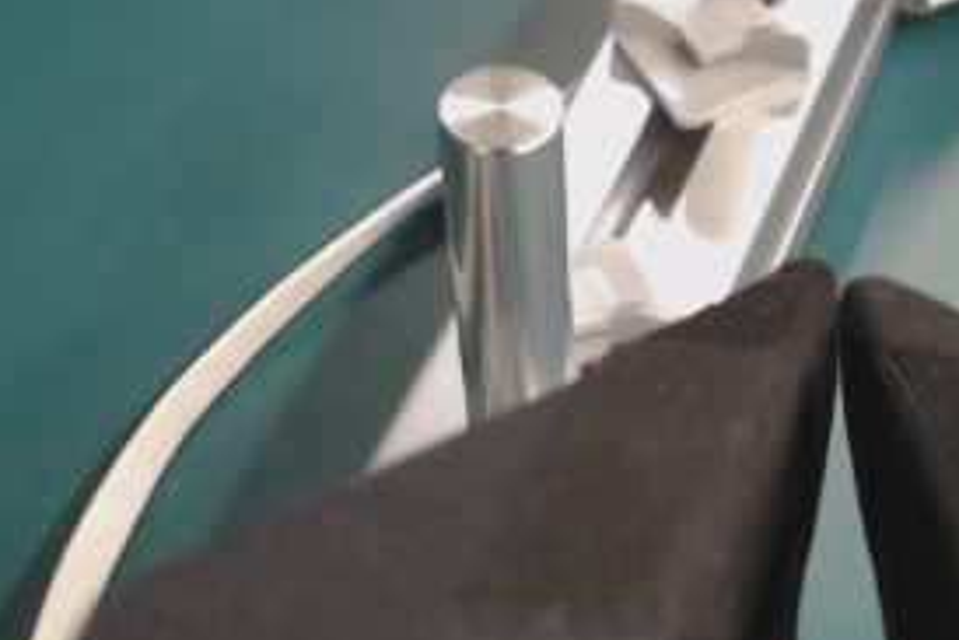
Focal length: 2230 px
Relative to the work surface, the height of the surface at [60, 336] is 0 millimetres.
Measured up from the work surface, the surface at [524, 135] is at 73 millimetres.
